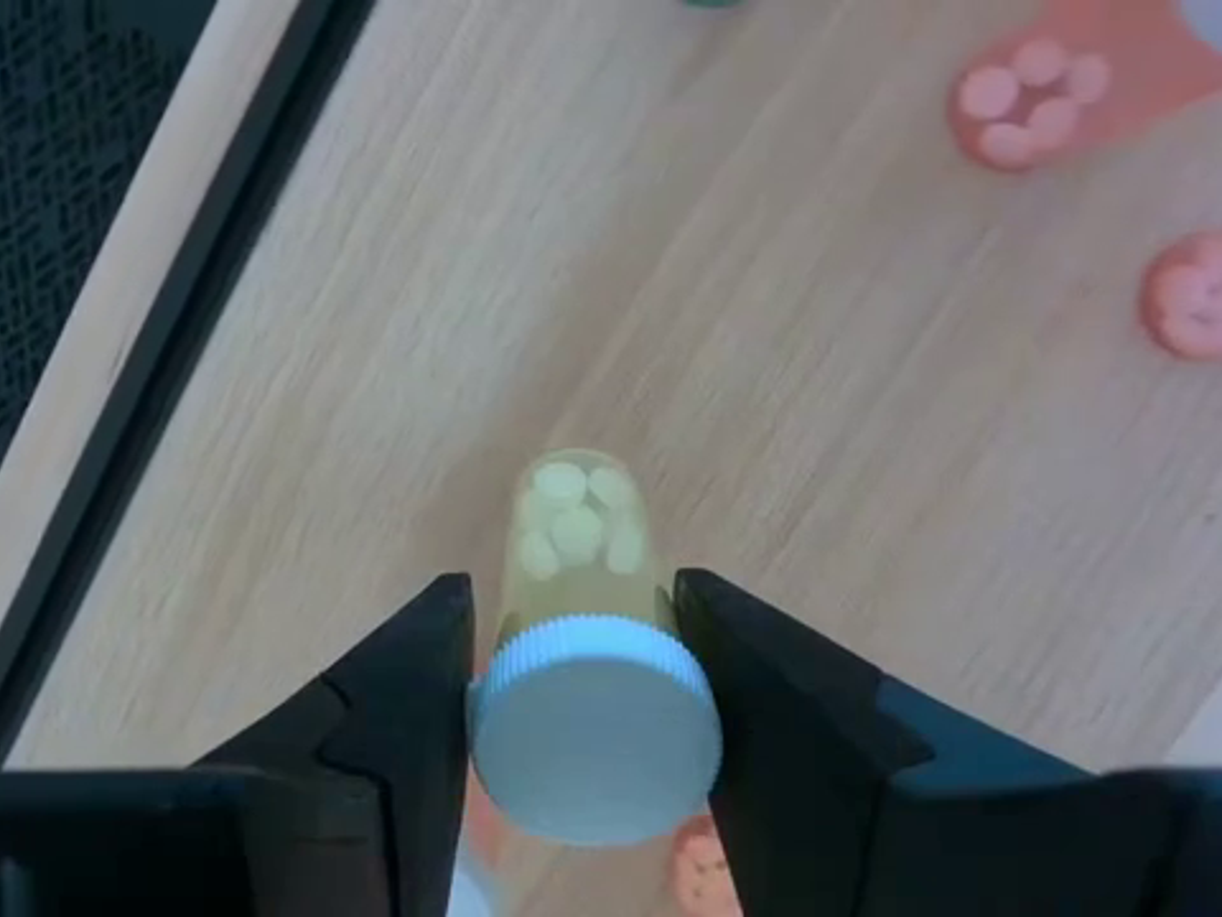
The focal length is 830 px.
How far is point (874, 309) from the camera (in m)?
0.143
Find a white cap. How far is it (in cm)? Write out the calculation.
Location: (594, 701)
Opposite edges: (472, 729), (719, 729)
Apparent span = 719 − 472 = 247 px
Real span ≈ 2.3 cm
Depth = focal length × real span / apparent span = 830 × 2.3 / 247 = 7.7 cm
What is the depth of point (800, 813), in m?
0.070
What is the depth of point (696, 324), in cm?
14.6
